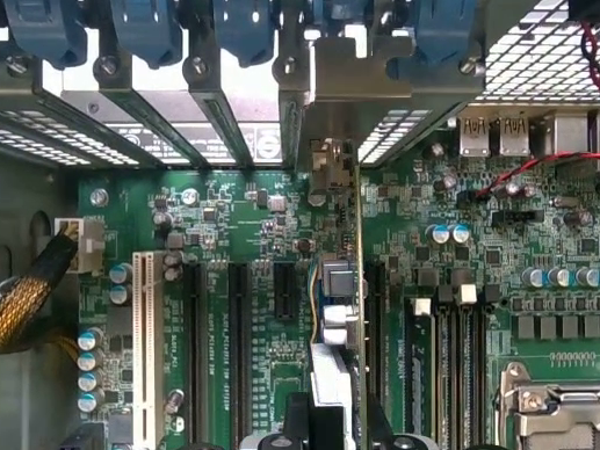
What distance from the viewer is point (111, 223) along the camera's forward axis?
0.21 meters

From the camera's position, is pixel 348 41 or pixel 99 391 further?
pixel 99 391

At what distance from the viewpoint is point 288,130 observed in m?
0.15

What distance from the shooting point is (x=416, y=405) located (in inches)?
8.25

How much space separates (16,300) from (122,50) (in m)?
0.09

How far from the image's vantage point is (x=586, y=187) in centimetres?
21.7

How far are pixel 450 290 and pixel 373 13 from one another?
0.427 ft

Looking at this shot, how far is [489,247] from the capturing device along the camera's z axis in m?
0.21

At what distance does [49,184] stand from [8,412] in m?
0.09

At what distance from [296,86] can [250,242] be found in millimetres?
117

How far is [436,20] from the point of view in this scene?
92mm

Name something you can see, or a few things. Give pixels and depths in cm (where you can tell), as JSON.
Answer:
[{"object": "blue latches", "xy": [146, 12], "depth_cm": 8.9}, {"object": "gpu", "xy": [334, 300]}]

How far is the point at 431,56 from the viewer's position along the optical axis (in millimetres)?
98

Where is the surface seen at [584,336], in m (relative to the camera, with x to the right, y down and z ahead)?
(0.131, 0.052, 0.209)

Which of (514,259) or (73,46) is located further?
(514,259)

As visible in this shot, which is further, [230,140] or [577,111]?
[577,111]

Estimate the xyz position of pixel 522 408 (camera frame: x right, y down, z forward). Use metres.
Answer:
(0.103, 0.085, 0.208)

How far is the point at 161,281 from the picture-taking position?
20.4 cm
